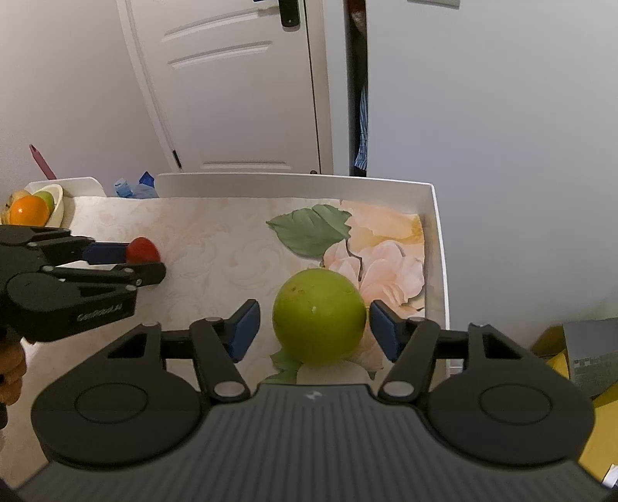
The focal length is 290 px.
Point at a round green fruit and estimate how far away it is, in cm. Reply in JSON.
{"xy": [318, 309], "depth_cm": 13.5}
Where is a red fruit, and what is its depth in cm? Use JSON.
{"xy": [140, 251], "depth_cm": 20.4}
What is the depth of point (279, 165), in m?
1.283
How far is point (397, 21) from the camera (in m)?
0.178
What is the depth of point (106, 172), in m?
0.961
